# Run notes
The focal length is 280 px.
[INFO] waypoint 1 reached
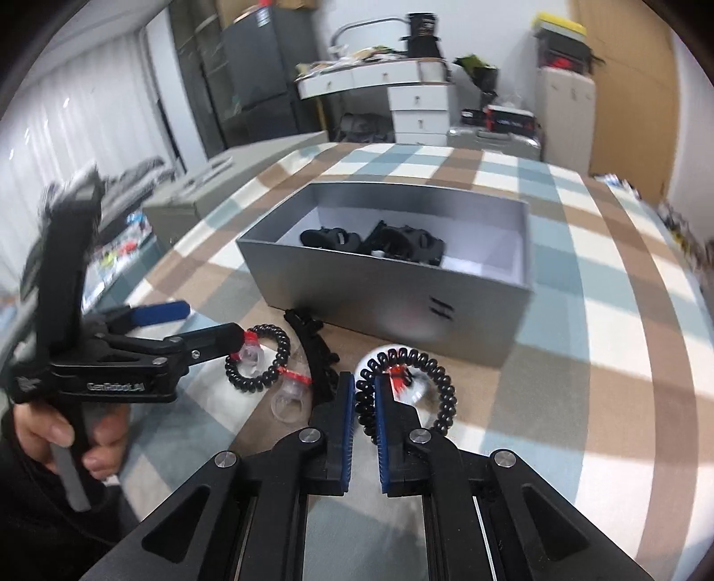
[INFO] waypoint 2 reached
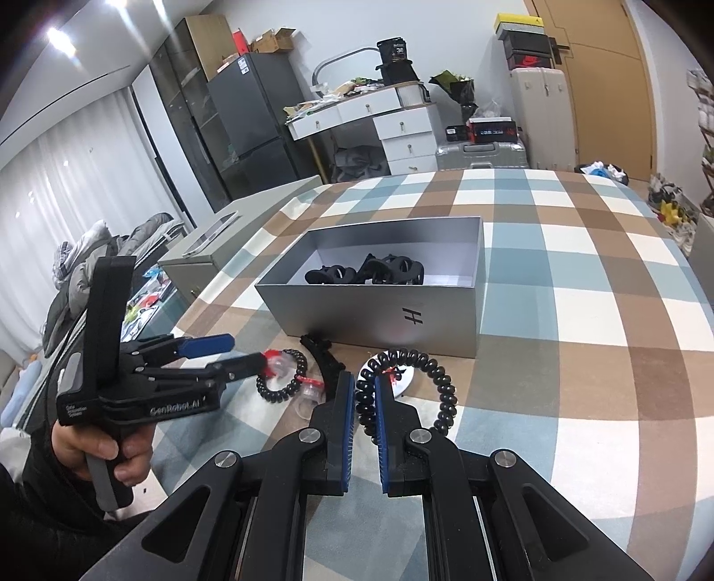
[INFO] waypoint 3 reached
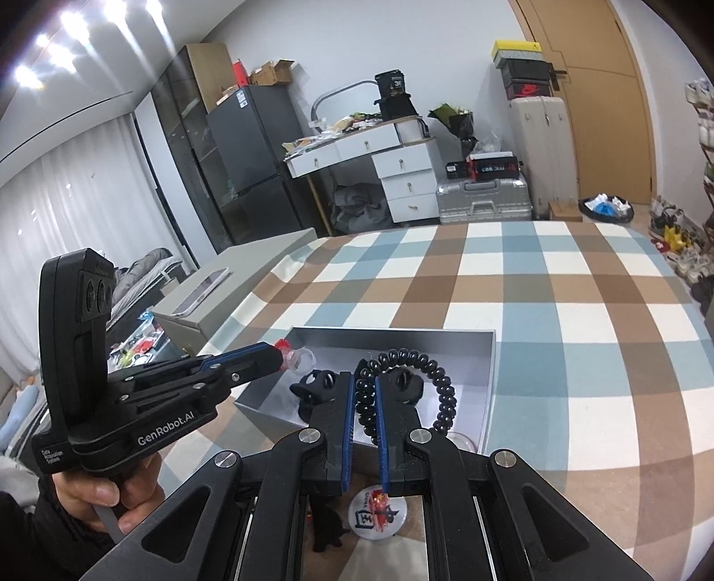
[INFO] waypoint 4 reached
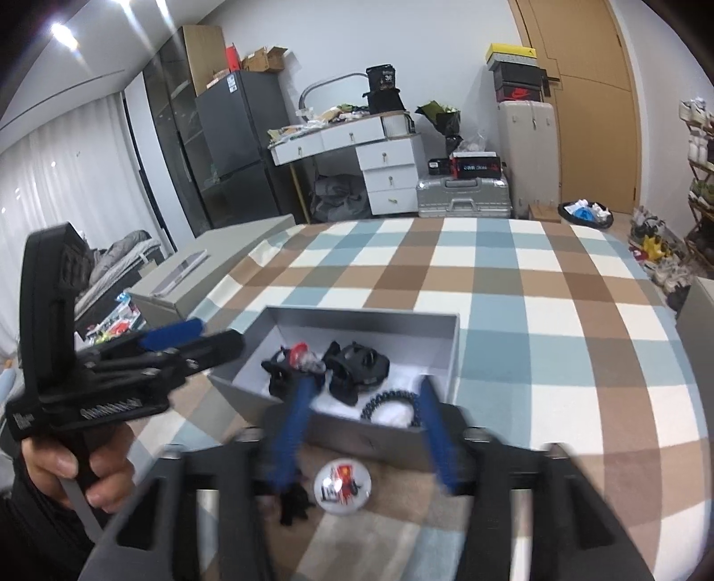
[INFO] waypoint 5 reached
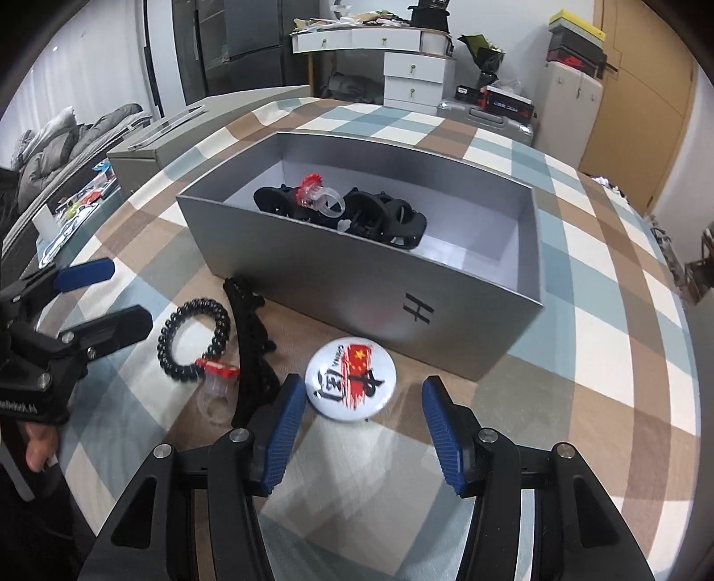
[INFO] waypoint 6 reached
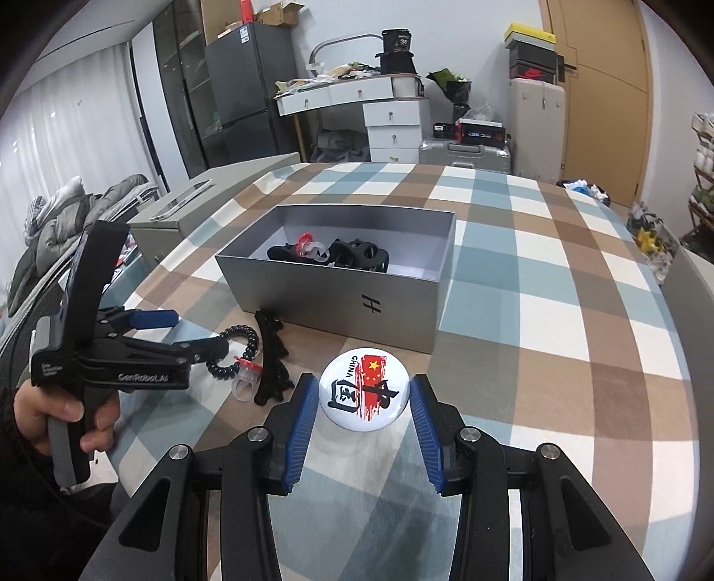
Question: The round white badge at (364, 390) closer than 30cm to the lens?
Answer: Yes.

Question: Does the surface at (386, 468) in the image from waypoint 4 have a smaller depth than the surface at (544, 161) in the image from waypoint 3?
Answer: Yes.

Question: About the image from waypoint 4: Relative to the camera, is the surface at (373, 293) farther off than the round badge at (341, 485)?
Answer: Yes.

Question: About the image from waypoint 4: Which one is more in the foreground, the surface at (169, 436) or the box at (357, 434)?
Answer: The box at (357, 434).

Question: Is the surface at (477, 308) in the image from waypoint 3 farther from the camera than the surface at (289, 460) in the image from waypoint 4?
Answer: Yes.

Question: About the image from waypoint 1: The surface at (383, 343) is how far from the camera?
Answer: 17.4cm.

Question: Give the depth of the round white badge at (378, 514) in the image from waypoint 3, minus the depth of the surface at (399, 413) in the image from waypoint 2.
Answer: 5.6cm.

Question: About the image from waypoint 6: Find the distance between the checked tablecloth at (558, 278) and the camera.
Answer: 23.0cm.

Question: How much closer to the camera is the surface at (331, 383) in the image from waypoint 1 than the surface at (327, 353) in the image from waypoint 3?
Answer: 11.3cm.

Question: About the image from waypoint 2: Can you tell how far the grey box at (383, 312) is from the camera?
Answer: 18.9cm.

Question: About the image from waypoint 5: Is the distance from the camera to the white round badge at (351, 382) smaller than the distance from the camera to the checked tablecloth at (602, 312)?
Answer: Yes.

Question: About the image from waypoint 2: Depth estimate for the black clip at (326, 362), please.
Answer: 21.2cm.

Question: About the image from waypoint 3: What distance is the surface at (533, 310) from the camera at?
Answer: 26.1cm.

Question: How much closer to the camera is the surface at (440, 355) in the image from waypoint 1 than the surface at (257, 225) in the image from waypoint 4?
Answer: 47.2cm.

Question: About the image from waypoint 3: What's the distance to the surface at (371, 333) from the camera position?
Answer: 22.2cm.

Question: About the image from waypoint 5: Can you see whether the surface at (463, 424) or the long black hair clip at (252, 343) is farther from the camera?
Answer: The long black hair clip at (252, 343).

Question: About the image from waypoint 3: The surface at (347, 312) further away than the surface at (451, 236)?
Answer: No.

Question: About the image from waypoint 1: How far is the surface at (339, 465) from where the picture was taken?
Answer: 6.8cm.

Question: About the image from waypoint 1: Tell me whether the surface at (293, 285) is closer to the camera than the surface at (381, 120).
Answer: Yes.

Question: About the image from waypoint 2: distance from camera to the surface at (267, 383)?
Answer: 22.5cm.

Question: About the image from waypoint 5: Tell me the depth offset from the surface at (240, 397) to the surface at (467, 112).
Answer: 84.2cm.

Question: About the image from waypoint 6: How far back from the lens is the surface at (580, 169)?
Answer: 134.3cm.

